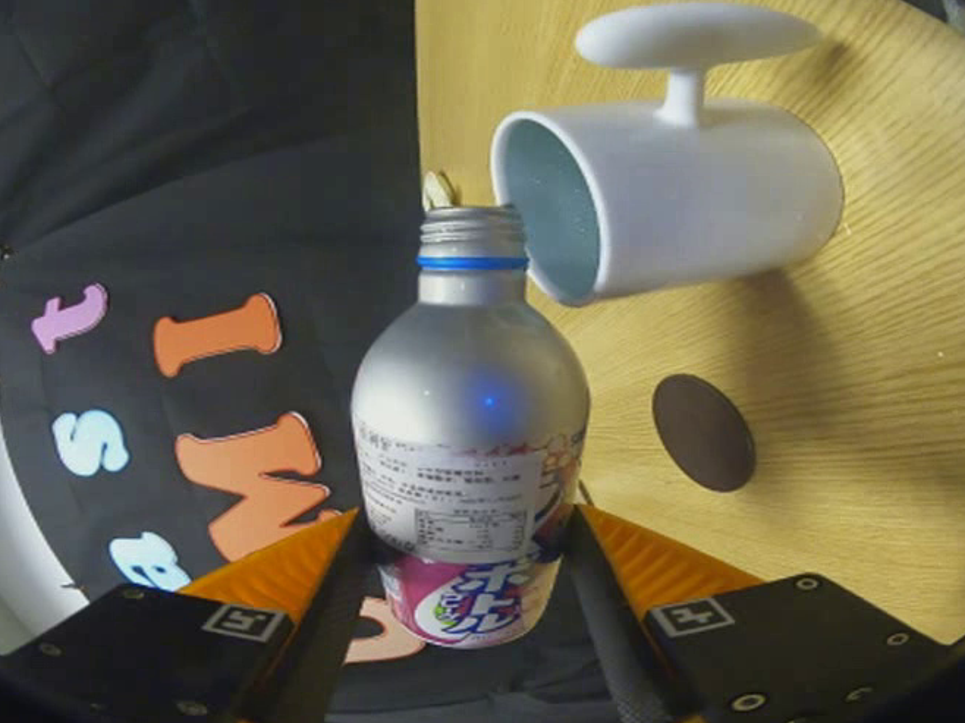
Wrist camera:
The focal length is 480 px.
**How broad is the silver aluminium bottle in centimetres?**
5.6

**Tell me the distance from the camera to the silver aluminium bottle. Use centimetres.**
10.1

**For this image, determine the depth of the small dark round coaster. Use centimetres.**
20.3

